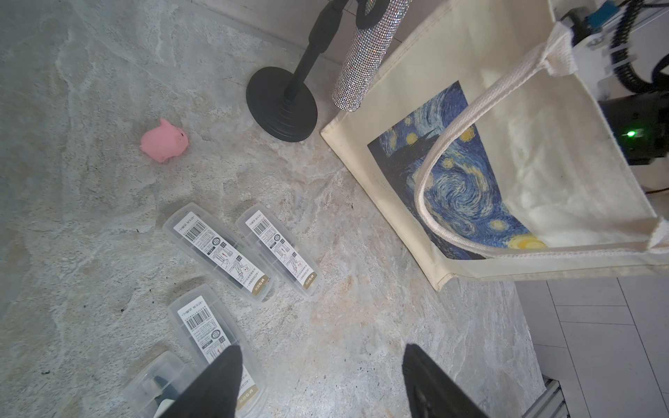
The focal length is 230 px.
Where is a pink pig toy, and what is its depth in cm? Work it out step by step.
Location: (165, 140)
Endpoints: (149, 156), (179, 128)
Apparent span = sqrt((179 - 149)^2 + (156 - 128)^2) = 41 px
Actual span: about 4.2 cm
Distance = focal length * actual span / apparent span = 230 * 4.2 / 41 = 23.6 cm
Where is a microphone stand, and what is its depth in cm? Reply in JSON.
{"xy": [282, 104], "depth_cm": 34.6}
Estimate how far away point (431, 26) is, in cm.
23.1
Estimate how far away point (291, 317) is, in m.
0.29
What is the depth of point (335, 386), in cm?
29.9
